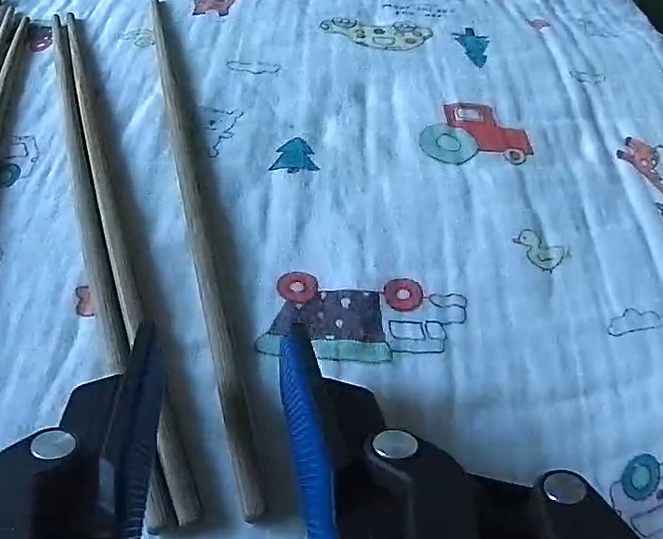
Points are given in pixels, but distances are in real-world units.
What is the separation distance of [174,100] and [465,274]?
0.12 meters

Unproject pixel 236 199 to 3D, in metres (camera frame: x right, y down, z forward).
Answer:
(-0.030, -0.022, 0.180)

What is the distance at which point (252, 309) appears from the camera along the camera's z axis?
0.16 meters

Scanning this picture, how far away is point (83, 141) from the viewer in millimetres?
188

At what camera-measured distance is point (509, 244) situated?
7.02 inches

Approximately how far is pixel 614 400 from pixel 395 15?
20.2 centimetres

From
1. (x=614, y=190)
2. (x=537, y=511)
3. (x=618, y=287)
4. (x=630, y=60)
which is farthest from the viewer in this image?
(x=630, y=60)

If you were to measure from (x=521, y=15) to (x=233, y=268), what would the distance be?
0.22 metres

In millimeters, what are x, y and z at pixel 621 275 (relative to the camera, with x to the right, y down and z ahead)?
(98, 5, 175)

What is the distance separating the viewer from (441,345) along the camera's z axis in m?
0.15

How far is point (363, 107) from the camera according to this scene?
0.699 ft

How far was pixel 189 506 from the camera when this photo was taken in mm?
119

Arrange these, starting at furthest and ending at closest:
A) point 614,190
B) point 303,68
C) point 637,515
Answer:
point 303,68, point 614,190, point 637,515

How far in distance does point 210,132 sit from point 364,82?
68 mm

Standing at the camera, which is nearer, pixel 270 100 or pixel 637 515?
pixel 637 515

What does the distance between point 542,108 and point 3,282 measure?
8.45 inches

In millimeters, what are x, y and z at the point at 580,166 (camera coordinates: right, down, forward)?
(98, -36, 204)

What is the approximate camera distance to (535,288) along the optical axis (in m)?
0.17

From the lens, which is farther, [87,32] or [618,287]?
[87,32]

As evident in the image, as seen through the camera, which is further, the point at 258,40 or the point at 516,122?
the point at 258,40

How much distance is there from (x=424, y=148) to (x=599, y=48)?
0.14m

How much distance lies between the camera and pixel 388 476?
0.08 meters

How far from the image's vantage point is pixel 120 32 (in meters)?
0.23
